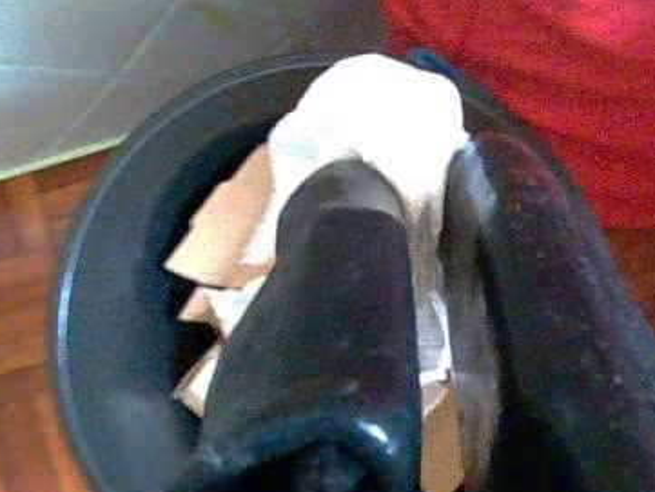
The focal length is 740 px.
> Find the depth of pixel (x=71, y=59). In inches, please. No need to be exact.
21 inches.
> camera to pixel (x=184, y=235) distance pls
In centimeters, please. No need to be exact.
49 centimeters.
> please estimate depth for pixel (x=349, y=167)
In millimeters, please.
85 millimeters.
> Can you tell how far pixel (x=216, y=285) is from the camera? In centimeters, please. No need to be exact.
51 centimeters.
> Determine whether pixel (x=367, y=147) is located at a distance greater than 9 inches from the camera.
No.
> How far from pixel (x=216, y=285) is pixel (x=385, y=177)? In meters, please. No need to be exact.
0.43 meters.
